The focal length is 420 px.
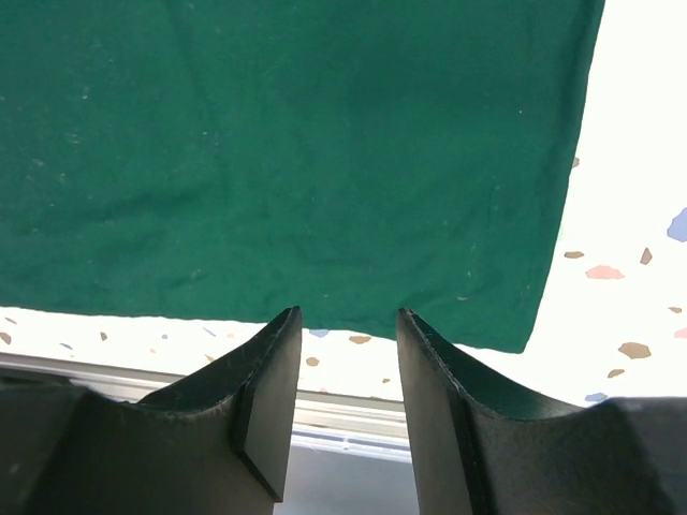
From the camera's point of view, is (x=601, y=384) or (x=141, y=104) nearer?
(x=141, y=104)

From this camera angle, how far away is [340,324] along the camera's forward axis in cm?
30.9

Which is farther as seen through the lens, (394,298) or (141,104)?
(394,298)

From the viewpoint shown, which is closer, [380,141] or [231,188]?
[380,141]

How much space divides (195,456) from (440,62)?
181 mm

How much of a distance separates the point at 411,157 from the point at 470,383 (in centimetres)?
15.6

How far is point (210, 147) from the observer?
0.23 metres

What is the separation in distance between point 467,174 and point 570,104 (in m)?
0.05

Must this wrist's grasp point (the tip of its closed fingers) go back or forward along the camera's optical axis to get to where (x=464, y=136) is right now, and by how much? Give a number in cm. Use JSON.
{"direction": "forward", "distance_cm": 5.3}

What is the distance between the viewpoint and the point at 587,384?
305mm

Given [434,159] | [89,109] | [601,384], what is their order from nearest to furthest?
[434,159] < [89,109] < [601,384]

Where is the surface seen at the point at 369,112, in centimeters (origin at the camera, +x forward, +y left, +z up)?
(20.5, -0.9, 7.4)

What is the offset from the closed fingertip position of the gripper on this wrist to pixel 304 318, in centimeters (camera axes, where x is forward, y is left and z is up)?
(16.5, 3.4, -2.2)

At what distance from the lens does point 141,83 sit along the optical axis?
0.22 meters

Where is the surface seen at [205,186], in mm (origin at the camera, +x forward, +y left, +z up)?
(251, 87, 47)

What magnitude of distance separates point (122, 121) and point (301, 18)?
0.12 m

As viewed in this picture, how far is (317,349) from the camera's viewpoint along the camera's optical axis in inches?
13.59

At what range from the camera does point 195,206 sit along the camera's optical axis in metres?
0.26

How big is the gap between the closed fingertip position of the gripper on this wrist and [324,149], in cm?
10.8

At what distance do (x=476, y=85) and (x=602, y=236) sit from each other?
110 millimetres

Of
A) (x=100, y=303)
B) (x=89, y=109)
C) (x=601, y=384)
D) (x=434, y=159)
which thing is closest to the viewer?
(x=434, y=159)

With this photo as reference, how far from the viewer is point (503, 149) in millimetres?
201

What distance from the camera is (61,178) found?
0.899 ft

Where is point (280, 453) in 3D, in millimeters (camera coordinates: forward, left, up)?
(104, 18, -47)

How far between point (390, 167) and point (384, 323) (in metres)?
0.12

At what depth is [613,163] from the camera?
0.20m

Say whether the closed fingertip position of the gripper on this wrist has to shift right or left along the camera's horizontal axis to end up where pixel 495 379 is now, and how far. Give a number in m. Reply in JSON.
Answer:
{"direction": "right", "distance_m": 0.030}
